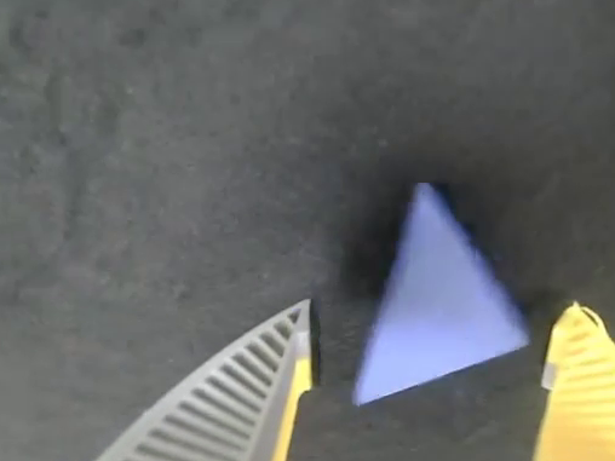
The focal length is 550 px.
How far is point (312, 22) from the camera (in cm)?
9.5
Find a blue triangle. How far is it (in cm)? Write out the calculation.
Location: (449, 318)
Edges: (385, 292), (527, 335)
Apparent size = sqrt((527 - 385)**2 + (335 - 292)**2) = 148 px
Physical size ~ 3.6 cm
Depth = focal length * physical size / apparent size = 550 * 3.6 / 148 = 13.4 cm
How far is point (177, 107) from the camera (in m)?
0.11
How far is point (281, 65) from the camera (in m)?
0.10
